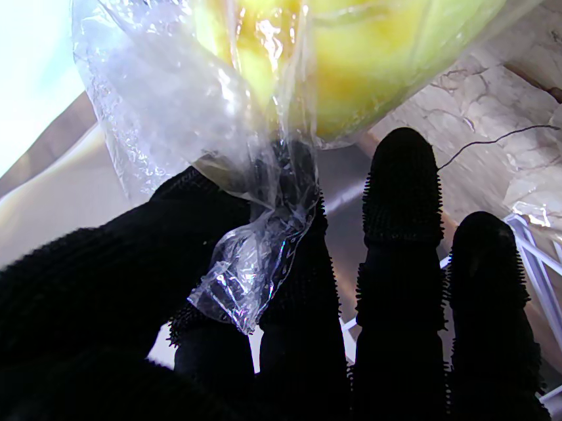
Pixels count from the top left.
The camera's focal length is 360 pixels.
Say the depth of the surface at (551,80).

About 139 mm from the camera.

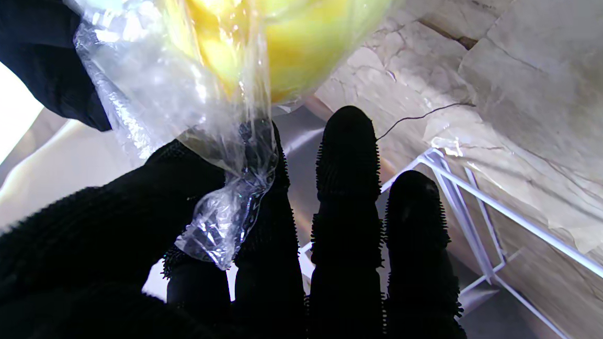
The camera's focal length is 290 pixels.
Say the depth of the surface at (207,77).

About 97 mm from the camera.

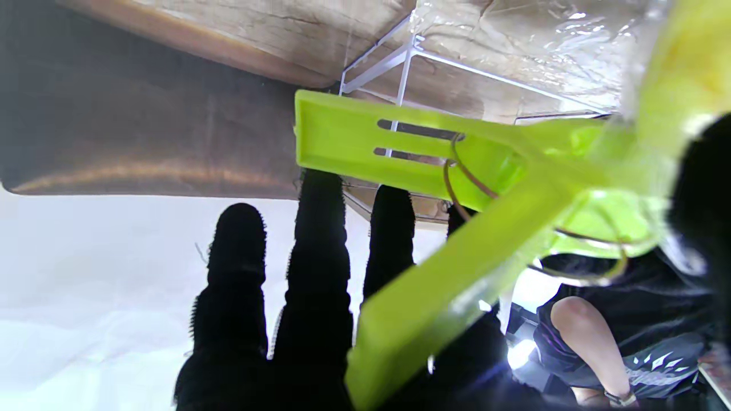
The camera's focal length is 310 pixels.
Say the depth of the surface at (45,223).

About 312 mm from the camera.

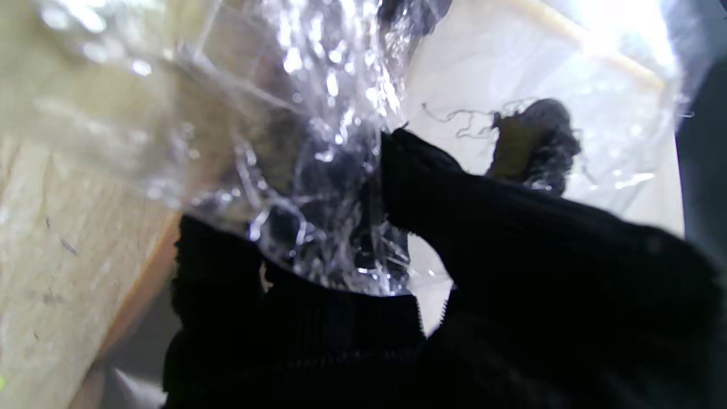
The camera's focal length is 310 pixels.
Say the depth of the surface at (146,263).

About 409 mm from the camera.

